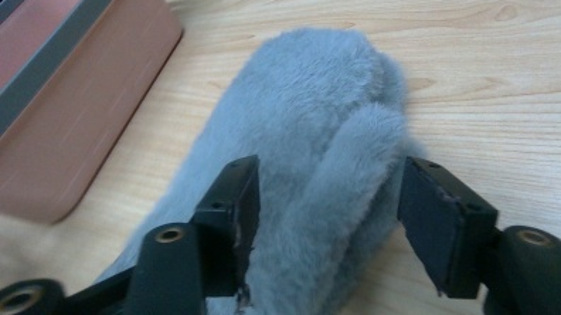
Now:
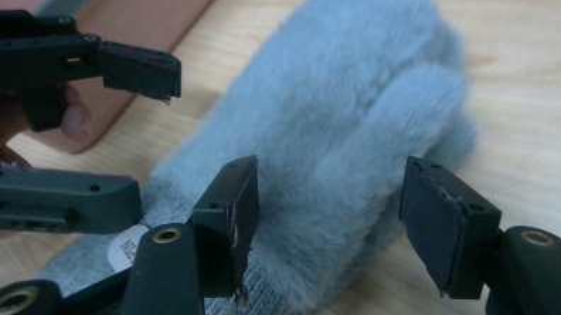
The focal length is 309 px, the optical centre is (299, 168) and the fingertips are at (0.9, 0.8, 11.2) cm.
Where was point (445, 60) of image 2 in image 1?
[386, 99]
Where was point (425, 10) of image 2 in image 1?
[362, 56]
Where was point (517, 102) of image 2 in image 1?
[458, 120]
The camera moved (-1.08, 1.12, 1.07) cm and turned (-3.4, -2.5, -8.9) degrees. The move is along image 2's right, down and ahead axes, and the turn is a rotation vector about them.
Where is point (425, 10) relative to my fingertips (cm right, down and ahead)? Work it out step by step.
Same point in image 1: (362, 56)
Lens distortion: small
Without the rotation = (362, 56) rotated by (3.4, 2.5, 8.9) degrees = (396, 46)
Parallax in y = 46 - 10 = 36 px
Pixels from centre = 46 - 168 = -122 px
Depth = (focal length * move down - pixels from centre * move ahead) / parallax = (309 * 1.12 - (-122) * 1.07) / 36 = (346.08 - (-130.54)) / 36 = 476.62 / 36 = 13.2 cm
Right of the camera = (x - centre x) * depth / focal length = (425 - 299) * 13.2 / 309 = 5.4 cm
Down from the camera = (y - centre y) * depth / focal length = (10 - 168) * 13.2 / 309 = -6.7 cm
From the fingertips = (right, down, depth) - fingertips = (5.4, -6.7, 13.2) - (0.9, 0.8, 11.2) = (4.5, -7.5, 2.0) cm
Between the fingers? no
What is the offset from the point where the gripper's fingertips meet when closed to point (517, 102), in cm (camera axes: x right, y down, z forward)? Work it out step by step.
Same point in image 1: (458, 120)
Lens distortion: small
Without the rotation = (458, 120) rotated by (3.4, 2.5, 8.9) degrees = (484, 127)
Parallax in x = 484 - 517 = -33 px
Pixels from centre = 484 - 299 = 185 px
Depth = (focal length * move right - pixels from centre * move ahead) / parallax = (309 * (-1.08) - 185 * 1.07) / (-33) = (-333.72 - 197.95) / (-33) = -531.67 / (-33) = 16.1 cm
Right of the camera = (x - centre x) * depth / focal length = (517 - 299) * 16.1 / 309 = 11.4 cm
Down from the camera = (y - centre y) * depth / focal length = (102 - 168) * 16.1 / 309 = -3.4 cm
From the fingertips = (right, down, depth) - fingertips = (11.4, -3.4, 16.1) - (0.9, 0.8, 11.2) = (10.5, -4.2, 4.9) cm
Between the fingers? no
